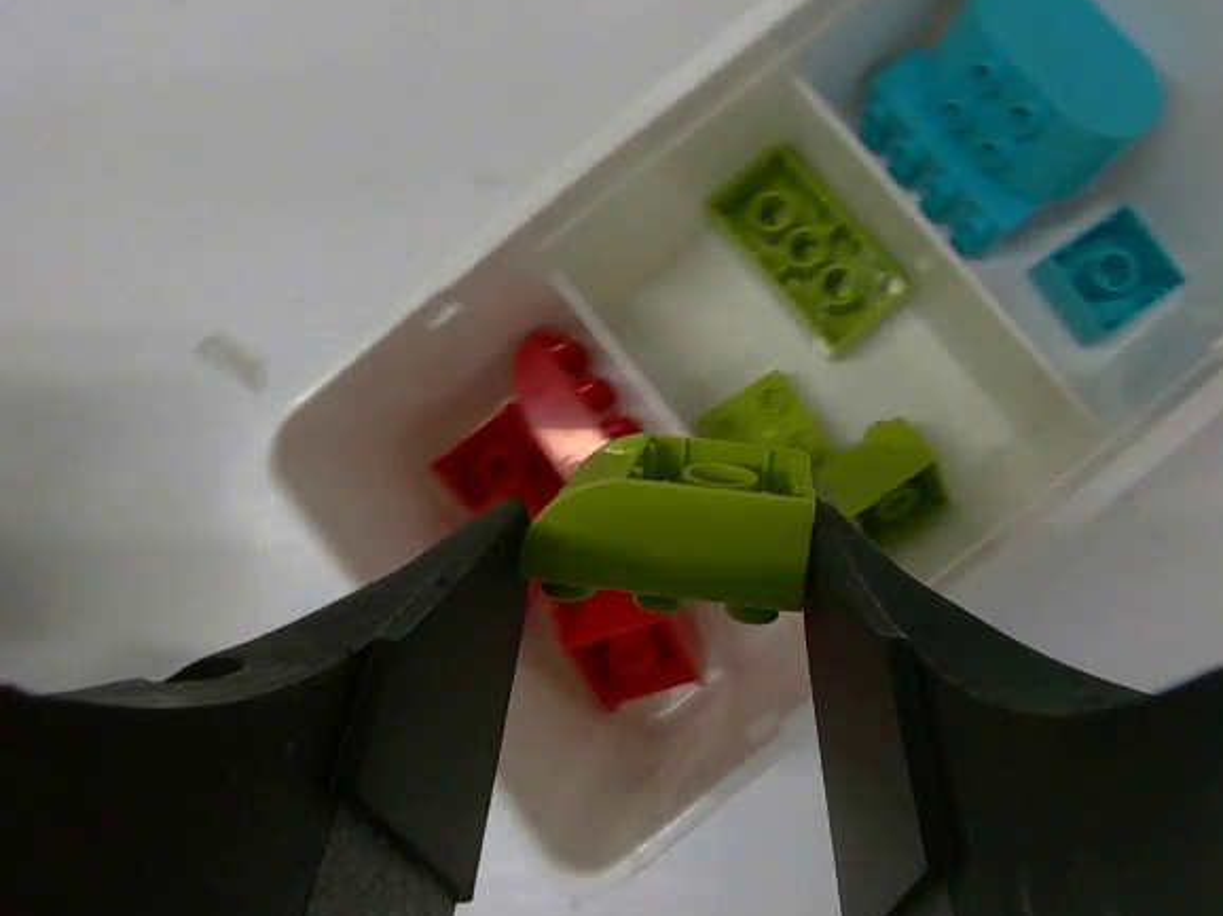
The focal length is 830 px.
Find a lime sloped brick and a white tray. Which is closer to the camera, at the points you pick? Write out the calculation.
Lime sloped brick: at (673, 523), depth: about 13.1 cm
White tray: at (688, 318), depth: about 28.8 cm
Compare the depths: 13.1 < 28.8
Closer: lime sloped brick
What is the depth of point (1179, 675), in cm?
26.9
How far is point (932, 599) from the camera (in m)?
0.098
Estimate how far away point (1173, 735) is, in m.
0.039
